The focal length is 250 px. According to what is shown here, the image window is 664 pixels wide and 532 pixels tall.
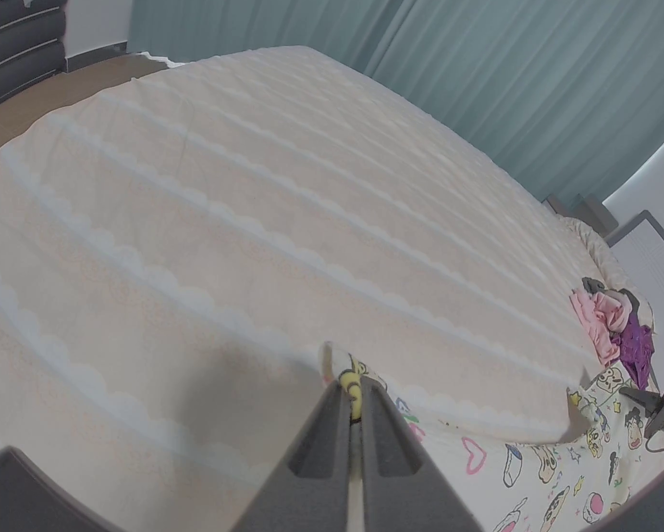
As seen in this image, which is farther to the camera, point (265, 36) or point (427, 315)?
point (265, 36)

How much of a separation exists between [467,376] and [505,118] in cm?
141.9

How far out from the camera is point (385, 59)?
3.103 feet

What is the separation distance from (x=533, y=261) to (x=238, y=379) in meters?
0.584

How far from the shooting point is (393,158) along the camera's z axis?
0.406 metres

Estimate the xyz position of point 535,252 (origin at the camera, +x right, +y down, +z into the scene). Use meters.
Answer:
(0.483, -0.026, 0.479)

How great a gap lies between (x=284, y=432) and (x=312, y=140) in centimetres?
34.1

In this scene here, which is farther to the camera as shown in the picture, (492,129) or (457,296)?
(492,129)

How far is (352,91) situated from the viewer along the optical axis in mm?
578

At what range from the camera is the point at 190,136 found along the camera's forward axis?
24.0 cm

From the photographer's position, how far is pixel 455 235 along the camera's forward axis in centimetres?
34.2

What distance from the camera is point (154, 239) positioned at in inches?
6.46

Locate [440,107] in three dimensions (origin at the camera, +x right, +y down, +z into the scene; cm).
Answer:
(54.7, -81.1, 106.2)

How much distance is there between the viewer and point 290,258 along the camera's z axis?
205 millimetres

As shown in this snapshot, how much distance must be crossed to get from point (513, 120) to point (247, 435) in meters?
1.580

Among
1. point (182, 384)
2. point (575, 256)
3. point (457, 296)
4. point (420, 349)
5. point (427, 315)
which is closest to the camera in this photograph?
point (182, 384)

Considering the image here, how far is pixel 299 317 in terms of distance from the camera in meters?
0.179

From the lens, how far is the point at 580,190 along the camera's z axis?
115.2 centimetres

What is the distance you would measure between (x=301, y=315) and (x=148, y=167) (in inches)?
7.76

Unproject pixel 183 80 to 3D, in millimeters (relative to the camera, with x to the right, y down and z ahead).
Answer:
(-244, -290, 306)

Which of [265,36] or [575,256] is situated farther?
[265,36]

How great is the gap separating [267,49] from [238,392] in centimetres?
84.7

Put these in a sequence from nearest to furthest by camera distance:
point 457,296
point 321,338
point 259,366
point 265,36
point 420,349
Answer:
1. point 259,366
2. point 321,338
3. point 420,349
4. point 457,296
5. point 265,36
